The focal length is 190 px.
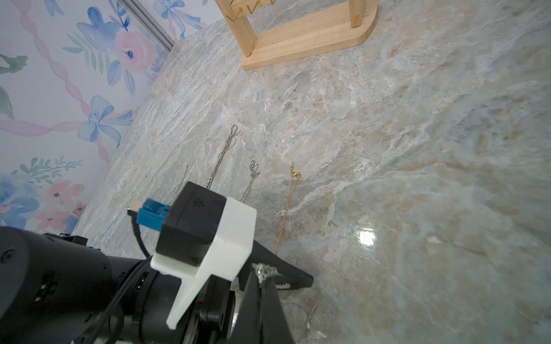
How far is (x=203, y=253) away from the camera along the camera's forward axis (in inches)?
3.99

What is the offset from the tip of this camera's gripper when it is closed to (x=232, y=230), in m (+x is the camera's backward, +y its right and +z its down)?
(-0.006, -0.017, -0.022)

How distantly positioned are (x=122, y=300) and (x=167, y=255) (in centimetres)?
8.3

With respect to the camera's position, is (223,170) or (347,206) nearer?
(347,206)

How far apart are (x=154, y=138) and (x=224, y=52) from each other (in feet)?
0.911

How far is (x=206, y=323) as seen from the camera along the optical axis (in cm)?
14.1

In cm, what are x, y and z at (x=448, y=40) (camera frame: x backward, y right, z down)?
(-22.3, 21.6, -14.2)

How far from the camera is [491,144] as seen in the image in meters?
0.170

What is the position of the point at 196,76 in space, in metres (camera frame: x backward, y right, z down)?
(-0.529, -0.184, -0.246)

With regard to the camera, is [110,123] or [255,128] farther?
[110,123]

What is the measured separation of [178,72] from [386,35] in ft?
1.820

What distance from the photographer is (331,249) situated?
0.201 metres

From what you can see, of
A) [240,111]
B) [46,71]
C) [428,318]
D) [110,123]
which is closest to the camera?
[428,318]

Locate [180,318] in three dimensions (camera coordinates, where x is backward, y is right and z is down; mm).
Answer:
(-131, -56, 93)

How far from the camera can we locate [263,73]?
14.90 inches

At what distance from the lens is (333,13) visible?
1.072 ft

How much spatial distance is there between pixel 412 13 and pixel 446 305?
324mm

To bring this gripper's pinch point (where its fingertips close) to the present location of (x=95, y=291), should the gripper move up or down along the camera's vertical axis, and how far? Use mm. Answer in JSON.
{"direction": "down", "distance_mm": 23}

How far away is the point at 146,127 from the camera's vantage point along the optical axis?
0.564 meters

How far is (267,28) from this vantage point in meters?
0.439

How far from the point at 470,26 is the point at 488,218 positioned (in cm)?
20.5

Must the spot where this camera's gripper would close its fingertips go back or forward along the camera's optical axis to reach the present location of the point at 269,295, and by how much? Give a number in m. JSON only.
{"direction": "back", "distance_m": 0.020}

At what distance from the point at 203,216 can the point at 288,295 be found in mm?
156

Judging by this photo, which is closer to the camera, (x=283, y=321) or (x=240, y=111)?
(x=283, y=321)

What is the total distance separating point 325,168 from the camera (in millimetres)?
239

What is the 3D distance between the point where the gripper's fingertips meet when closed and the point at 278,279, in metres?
0.105

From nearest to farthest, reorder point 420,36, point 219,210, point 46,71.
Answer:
1. point 219,210
2. point 420,36
3. point 46,71
